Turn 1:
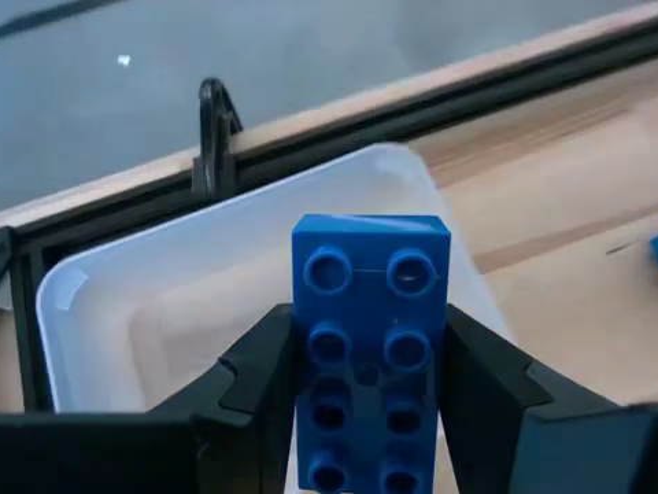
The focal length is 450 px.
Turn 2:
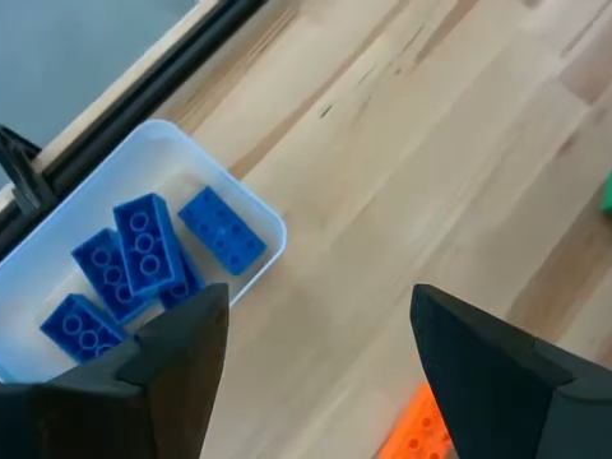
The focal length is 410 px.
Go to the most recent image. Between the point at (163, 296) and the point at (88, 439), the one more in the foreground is the point at (88, 439).
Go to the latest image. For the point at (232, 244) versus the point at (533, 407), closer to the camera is the point at (533, 407).
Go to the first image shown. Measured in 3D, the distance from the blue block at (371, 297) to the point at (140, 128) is 1428 mm.
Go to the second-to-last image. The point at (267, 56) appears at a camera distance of 1398 mm.
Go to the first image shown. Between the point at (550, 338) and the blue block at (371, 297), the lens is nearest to the blue block at (371, 297).
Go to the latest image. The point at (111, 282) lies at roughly 291 mm from the camera.
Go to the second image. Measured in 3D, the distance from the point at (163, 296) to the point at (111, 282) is 43 mm.
